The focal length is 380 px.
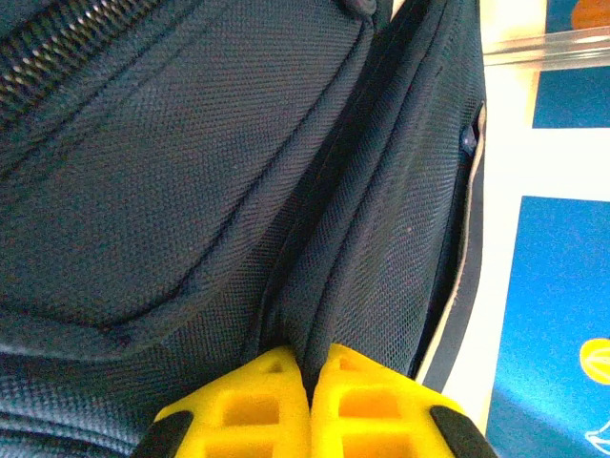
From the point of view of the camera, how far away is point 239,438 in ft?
0.191

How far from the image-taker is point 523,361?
57.4 cm

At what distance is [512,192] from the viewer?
1.998 feet

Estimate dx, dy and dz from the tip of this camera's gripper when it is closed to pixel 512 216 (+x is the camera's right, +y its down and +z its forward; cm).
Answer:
(33.5, -5.5, 51.2)

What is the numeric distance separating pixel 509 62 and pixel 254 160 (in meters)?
0.691

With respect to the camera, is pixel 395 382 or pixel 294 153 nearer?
pixel 395 382

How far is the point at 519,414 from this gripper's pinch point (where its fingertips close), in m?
0.629

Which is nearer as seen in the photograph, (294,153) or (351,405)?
(351,405)

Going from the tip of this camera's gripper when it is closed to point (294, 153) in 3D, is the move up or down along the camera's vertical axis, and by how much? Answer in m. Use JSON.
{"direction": "up", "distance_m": 0.054}

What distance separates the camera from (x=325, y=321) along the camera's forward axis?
0.268 ft

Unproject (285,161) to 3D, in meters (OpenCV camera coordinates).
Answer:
(-0.005, -0.016, 0.093)

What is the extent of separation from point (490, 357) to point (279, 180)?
2.063ft

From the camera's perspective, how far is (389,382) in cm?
7.2

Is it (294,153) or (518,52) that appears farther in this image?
(518,52)

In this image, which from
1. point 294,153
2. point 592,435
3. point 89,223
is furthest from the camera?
point 592,435

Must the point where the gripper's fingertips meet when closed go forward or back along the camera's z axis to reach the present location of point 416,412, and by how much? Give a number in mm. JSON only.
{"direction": "back", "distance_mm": 32}

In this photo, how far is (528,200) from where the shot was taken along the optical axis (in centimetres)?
59.6

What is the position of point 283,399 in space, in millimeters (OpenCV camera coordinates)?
(-4, 30, 66)

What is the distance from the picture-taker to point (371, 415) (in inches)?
2.84

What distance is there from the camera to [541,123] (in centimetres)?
59.9

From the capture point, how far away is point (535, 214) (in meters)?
0.589

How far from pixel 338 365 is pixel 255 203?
0.133 ft

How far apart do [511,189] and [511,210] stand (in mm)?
35

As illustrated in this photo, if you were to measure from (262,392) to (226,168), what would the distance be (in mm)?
47

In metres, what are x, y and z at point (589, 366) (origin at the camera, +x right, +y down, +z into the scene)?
(0.408, 0.199, 0.533)

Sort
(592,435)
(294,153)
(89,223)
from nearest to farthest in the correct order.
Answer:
(89,223) → (294,153) → (592,435)

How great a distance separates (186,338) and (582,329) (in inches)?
25.34
